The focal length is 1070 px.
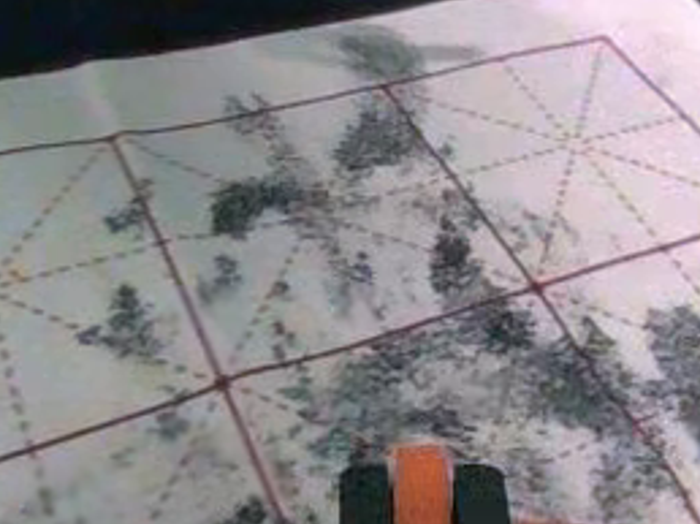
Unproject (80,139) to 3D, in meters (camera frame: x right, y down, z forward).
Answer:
(-0.085, -0.039, 0.337)

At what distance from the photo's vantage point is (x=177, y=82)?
1.188ft

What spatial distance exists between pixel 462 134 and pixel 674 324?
0.314 feet

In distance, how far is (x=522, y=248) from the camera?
1.082ft

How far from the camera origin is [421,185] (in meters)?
0.344

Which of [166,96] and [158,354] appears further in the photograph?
[166,96]

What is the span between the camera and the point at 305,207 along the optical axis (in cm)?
33.1

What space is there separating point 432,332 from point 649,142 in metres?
0.121

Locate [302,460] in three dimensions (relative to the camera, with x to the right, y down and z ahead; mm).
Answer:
(-12, 49, 272)

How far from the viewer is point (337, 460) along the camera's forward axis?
27.3cm

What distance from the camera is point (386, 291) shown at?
31.2 centimetres

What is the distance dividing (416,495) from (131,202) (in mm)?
190

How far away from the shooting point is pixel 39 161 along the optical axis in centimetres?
32.9

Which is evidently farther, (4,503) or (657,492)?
(657,492)

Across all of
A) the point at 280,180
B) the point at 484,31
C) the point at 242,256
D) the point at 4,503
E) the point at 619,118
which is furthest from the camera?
the point at 484,31

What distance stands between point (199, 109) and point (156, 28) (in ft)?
0.153

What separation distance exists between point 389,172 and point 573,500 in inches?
4.82

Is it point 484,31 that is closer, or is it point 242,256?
point 242,256

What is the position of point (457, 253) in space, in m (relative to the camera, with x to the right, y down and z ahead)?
(0.033, -0.003, 0.325)

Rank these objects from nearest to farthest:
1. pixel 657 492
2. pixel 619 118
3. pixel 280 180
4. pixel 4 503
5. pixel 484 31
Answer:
pixel 4 503 → pixel 657 492 → pixel 280 180 → pixel 619 118 → pixel 484 31

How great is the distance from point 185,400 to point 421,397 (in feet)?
0.203

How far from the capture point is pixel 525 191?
347 mm

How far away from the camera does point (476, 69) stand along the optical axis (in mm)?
387
